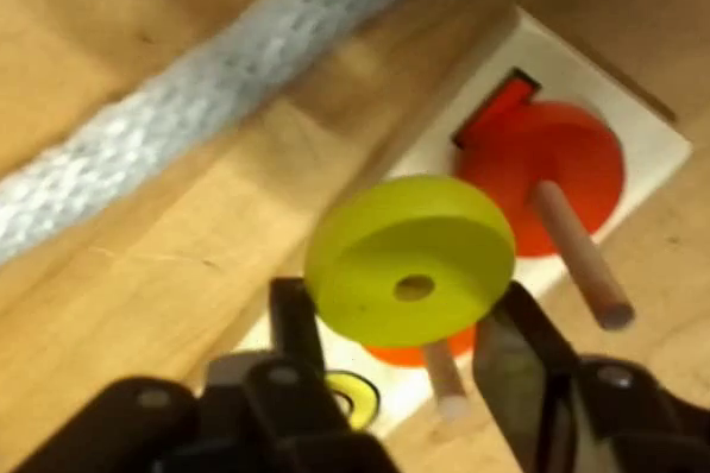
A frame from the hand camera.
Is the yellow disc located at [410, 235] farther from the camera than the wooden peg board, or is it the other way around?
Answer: The wooden peg board, by depth.
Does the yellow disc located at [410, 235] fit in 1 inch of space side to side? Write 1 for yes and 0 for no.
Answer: 0
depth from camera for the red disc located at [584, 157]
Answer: It's 7.5 inches away.
